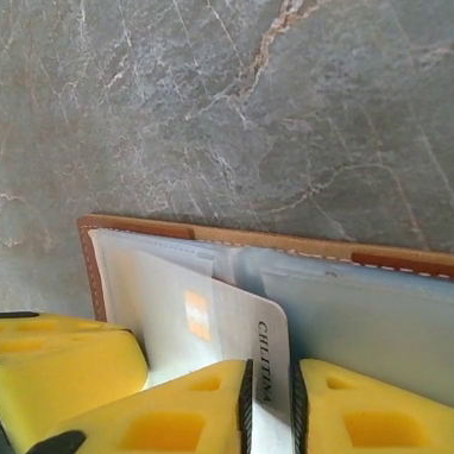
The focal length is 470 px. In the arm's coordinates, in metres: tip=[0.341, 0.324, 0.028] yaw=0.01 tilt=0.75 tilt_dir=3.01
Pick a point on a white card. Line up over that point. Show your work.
White card: at (191, 310)
Where the gripper would land: (275, 380)
Gap right in the image ≈ -0.028 m
Gap up in the image ≈ 0.004 m
Image right, in the arm's axes = (cos(yaw), sin(yaw)) = (cos(0.01), sin(0.01)) = (1.000, 0.010)
Image up, in the arm's axes = (-sin(yaw), cos(yaw)) = (-0.010, 1.000)
Move = gap right · image right + gap up · image up = -0.028 · (1.000, 0.010) + 0.004 · (-0.010, 1.000) = (-0.028, 0.004) m
Target = tip + move = (0.341, 0.324) + (-0.028, 0.004) = (0.313, 0.328) m
Distance to move = √((-0.028)² + 0.004²) = 0.028 m
Lined up to begin with (within 0.02 m)? 0.028 ≥ 0.02, so no
